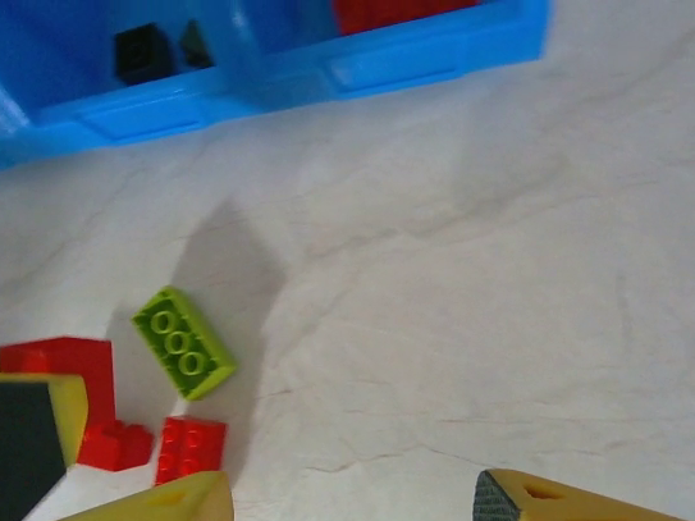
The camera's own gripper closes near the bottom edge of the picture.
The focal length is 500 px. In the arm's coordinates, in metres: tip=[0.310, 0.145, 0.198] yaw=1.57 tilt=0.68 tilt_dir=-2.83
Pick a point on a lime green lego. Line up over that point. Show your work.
Lime green lego: at (188, 348)
Spot straight below the gripper: (437, 436)
Error right in the picture ≈ -0.140 m
Error up in the picture ≈ 0.051 m
Picture right, in the arm's axes = (cos(yaw), sin(yaw)) = (cos(1.57), sin(1.57)) = (0.001, 1.000)
Picture up, in the arm's axes = (-sin(yaw), cos(yaw)) = (-1.000, 0.001)
Move = error right × picture right + error up × picture up = -0.140 × (0.001, 1.000) + 0.051 × (-1.000, 0.001) = (-0.051, -0.140) m
Target = tip + move = (0.310, 0.145) + (-0.051, -0.140) = (0.259, 0.005) m
Distance to move = √((-0.051)² + (-0.140)²) = 0.149 m
Lined up already (within 0.02 m)? 0.149 ≥ 0.02, so no
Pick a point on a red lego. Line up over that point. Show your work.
Red lego: at (191, 440)
Spot straight below the gripper: (437, 436)
Error right in the picture ≈ -0.135 m
Error up in the picture ≈ -0.002 m
Picture right, in the arm's axes = (cos(yaw), sin(yaw)) = (cos(1.57), sin(1.57)) = (0.001, 1.000)
Picture up, in the arm's axes = (-sin(yaw), cos(yaw)) = (-1.000, 0.001)
Move = error right × picture right + error up × picture up = -0.135 × (0.001, 1.000) + (-0.002) × (-1.000, 0.001) = (0.002, -0.135) m
Target = tip + move = (0.310, 0.145) + (0.002, -0.135) = (0.312, 0.010) m
Distance to move = √(0.002² + (-0.135)²) = 0.135 m
Lined up already (within 0.02 m)? 0.135 ≥ 0.02, so no
